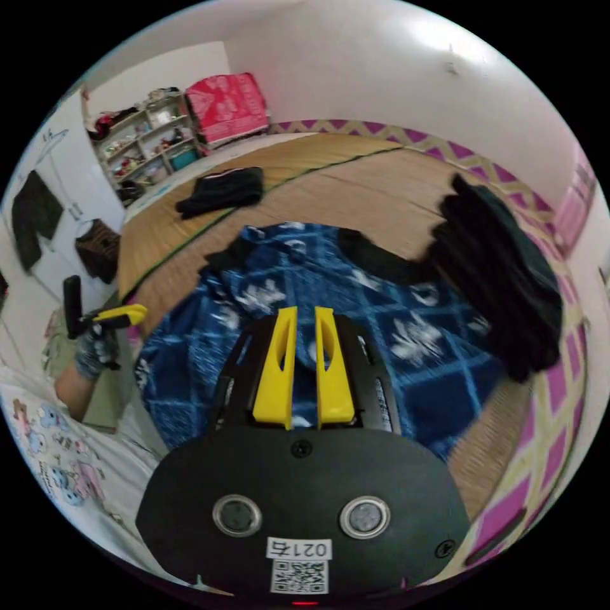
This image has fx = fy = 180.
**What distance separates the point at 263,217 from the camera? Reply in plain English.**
That's 0.420 m.

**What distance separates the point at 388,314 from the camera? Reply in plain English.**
That's 0.253 m.

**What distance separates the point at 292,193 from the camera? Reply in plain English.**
That's 0.480 m.

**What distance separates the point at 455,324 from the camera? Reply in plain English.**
That's 0.234 m.

